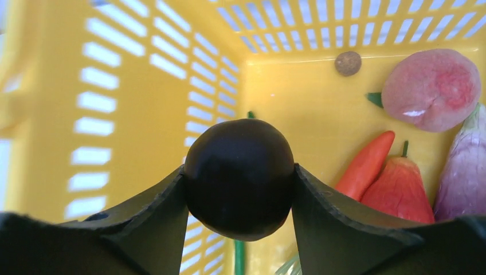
In the horizontal range covered by the purple eggplant and the carrot, is the purple eggplant at the left or right end?
(A) right (B) left
Answer: (A) right
Suppose a robot drags the pink peach a little to the left. Relative to the image, is that toward the centre or away from the centre?
(A) toward the centre (B) away from the centre
Answer: (A) toward the centre
If a marble started at the purple eggplant and rolled straight toward the left edge of the photo, would it cross the photo's centre line?
(A) no (B) yes
Answer: (B) yes
Relative to the carrot, is steering to the right a move toward or away from it?
(A) away from (B) toward
Answer: (B) toward
